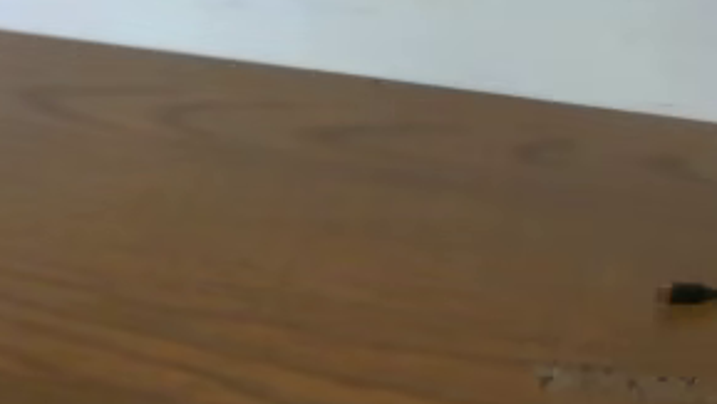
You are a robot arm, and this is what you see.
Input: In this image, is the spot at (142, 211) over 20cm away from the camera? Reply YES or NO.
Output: YES.
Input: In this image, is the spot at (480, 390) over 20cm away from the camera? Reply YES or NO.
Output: YES.
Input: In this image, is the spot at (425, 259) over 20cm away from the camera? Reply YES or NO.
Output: YES.
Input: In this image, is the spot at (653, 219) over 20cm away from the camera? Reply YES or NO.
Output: YES.
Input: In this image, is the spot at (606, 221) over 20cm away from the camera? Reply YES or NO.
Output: YES.
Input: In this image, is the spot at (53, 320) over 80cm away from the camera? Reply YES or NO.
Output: NO.
